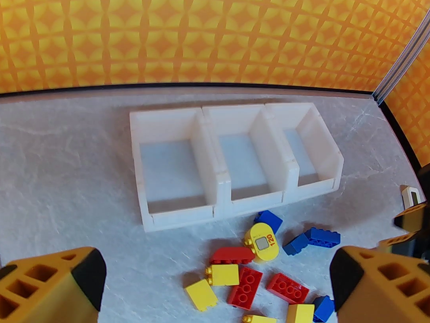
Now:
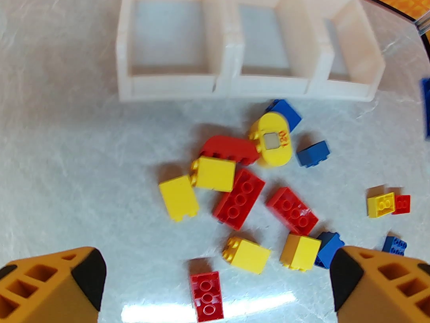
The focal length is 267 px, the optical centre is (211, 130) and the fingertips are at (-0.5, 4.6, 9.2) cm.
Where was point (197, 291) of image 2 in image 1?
out of view
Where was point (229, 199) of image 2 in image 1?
[238, 290]
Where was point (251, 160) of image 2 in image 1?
[249, 260]
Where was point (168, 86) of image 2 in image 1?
[180, 218]
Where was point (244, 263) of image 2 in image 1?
out of view
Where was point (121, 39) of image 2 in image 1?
[140, 188]
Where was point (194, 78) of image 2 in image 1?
[197, 209]
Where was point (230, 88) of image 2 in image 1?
[225, 212]
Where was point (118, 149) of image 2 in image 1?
[147, 266]
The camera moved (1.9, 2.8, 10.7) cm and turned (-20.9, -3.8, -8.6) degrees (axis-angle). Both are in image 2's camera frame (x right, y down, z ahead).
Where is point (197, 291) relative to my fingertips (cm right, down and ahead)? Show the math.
In image 1: out of view, so can't triangulate
Depth ~ 25.2 cm
Right of the camera ~ -1.6 cm
Down from the camera ~ 17.7 cm
Offset = (right, down, depth) - fingertips = (-1.6, 17.7, 25.2) - (-0.5, 4.6, 9.2) = (-1.1, 13.1, 16.0) cm
Between the fingers? no
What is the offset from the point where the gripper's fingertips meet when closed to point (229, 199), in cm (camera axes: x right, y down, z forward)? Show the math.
In image 1: (238, 290)
Lens distortion: too large to triangulate
Depth ~ 28.7 cm
Right of the camera ~ 2.1 cm
Down from the camera ~ 7.6 cm
Offset = (right, down, depth) - fingertips = (2.1, 7.6, 28.7) - (-0.5, 4.6, 9.2) = (2.6, 3.0, 19.5) cm
Between the fingers? no
